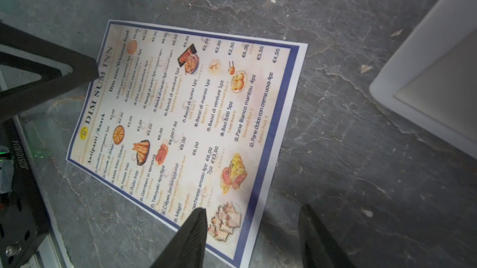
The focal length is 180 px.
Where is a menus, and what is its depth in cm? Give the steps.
Location: (179, 133)
Edge pixels: (156, 216), (205, 32)
Size in the image = sqrt((205 - 156)^2 + (216 - 32)^2) = 190 px
Real size: about 14.4 cm
Distance from the camera = focal length * real size / size in the image = 180 * 14.4 / 190 = 13.6 cm
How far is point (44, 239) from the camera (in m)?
0.188
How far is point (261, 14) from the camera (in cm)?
13.6
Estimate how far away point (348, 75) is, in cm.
11.1
